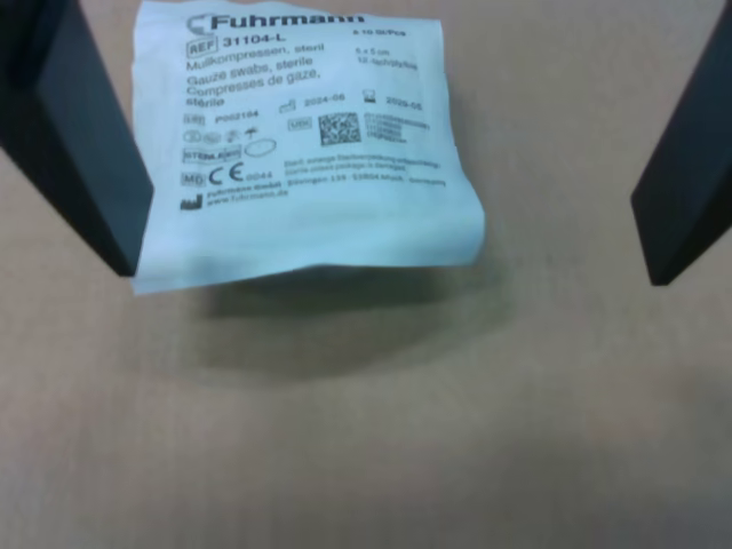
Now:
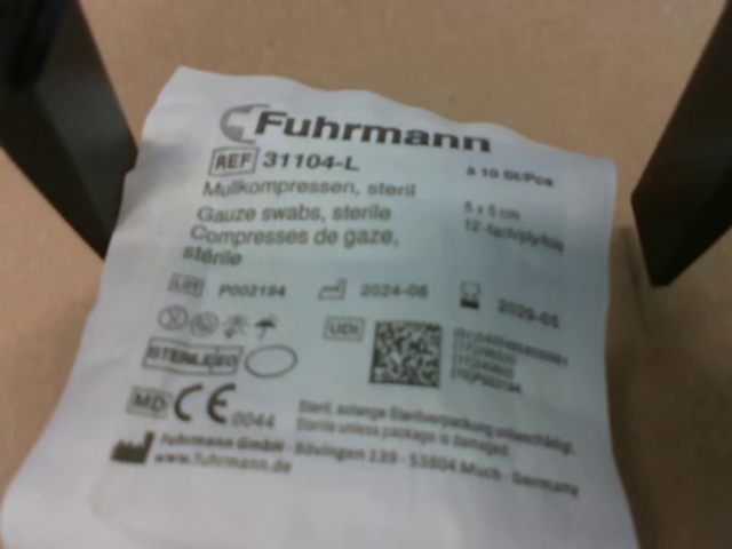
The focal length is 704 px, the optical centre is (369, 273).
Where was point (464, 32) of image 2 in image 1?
out of view
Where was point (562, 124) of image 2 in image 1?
[489, 57]
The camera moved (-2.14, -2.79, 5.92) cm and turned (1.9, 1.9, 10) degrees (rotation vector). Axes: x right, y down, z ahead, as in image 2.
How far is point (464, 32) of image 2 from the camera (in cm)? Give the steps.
Match in image 1: out of view, so can't triangulate
Depth by eye: about 15.3 cm
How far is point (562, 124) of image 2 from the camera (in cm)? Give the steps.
Match in image 1: (489, 57)
Lens distortion: small
Corrected for the turn = (489, 57) rotated by (-1.9, -1.9, -10) degrees = (427, 68)
Disparity in x = 427 - 562 = -135 px
Pixels from centre = 427 - 369 = 58 px
Depth = (focal length * move right - pixels from centre * move ahead) / disparity = (704 * (-2.14) - 58 * 5.92) / (-135) = (-1506.56 - 343.36) / (-135) = -1849.92 / (-135) = 13.7 cm
